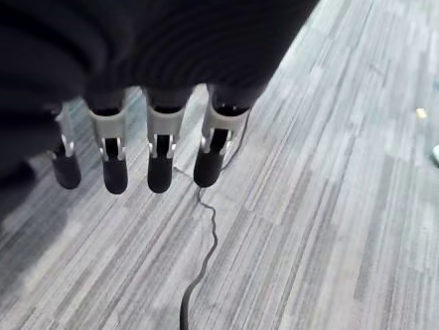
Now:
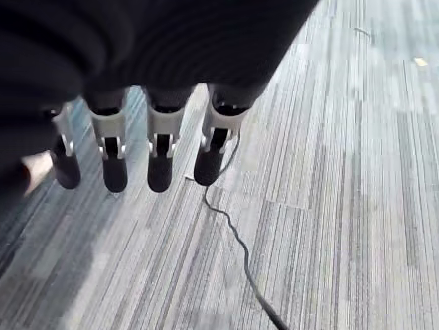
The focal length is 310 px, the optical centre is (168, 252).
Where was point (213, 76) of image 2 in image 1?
on the gripper
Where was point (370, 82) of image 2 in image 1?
on the gripper
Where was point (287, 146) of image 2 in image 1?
on the gripper
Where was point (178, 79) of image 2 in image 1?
on the gripper
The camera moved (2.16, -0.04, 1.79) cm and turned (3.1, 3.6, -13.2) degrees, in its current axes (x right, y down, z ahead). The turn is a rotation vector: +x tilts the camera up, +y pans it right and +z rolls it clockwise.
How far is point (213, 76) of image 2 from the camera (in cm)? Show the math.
In image 1: it moves with the camera, so can't triangulate
Estimated depth ≈ 7.4 cm
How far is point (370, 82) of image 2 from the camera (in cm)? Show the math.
In image 1: it moves with the camera, so can't triangulate
Estimated depth ≈ 4.8 cm
